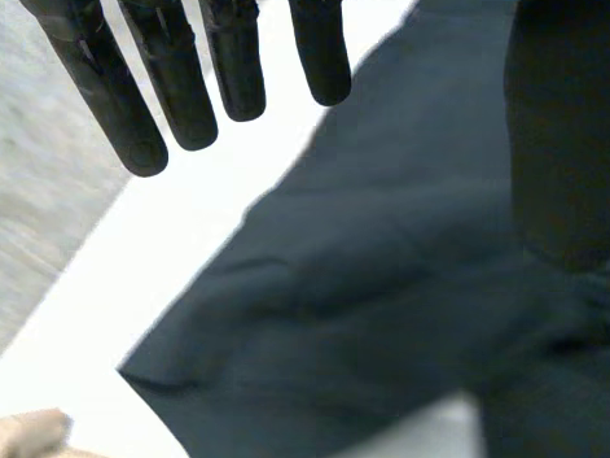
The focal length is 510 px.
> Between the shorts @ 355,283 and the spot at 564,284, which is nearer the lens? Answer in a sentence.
Depth-wise, of the spot at 564,284 and the shorts @ 355,283, the nearer is the spot at 564,284.
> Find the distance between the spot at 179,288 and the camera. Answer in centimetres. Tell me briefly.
The spot at 179,288 lies at roughly 45.0cm from the camera.
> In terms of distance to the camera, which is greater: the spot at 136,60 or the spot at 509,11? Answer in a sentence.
In this photo, of the spot at 136,60 and the spot at 509,11, the more distant one is the spot at 136,60.
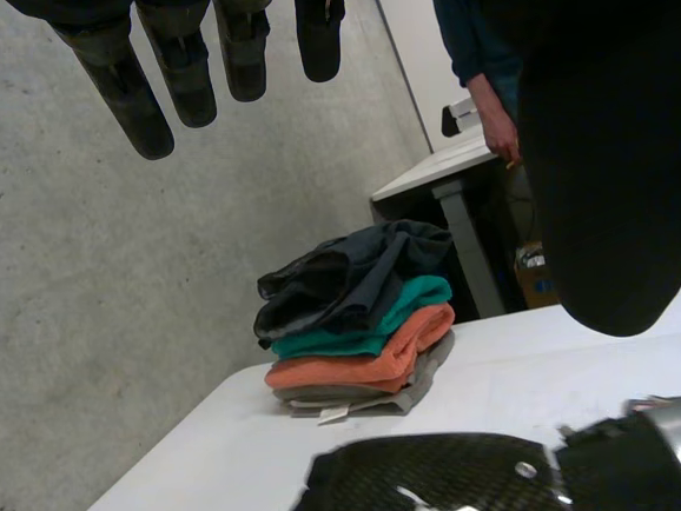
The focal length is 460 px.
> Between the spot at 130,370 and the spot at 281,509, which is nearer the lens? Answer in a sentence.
Depth-wise, of the spot at 281,509 and the spot at 130,370, the nearer is the spot at 281,509.
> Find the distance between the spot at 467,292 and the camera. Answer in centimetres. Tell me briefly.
The spot at 467,292 lies at roughly 178.5cm from the camera.
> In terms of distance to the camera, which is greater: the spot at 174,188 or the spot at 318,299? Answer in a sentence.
In this photo, of the spot at 174,188 and the spot at 318,299, the more distant one is the spot at 174,188.
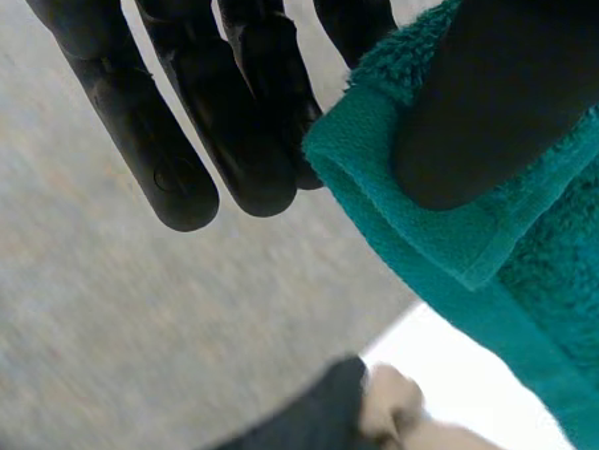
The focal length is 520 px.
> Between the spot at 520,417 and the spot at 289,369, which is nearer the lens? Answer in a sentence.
Depth-wise, of the spot at 289,369 and the spot at 520,417, the nearer is the spot at 520,417.
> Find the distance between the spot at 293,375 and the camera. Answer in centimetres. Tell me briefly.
The spot at 293,375 lies at roughly 72.0cm from the camera.
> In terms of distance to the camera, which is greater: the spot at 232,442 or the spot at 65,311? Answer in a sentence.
In this photo, of the spot at 232,442 and the spot at 65,311, the more distant one is the spot at 65,311.
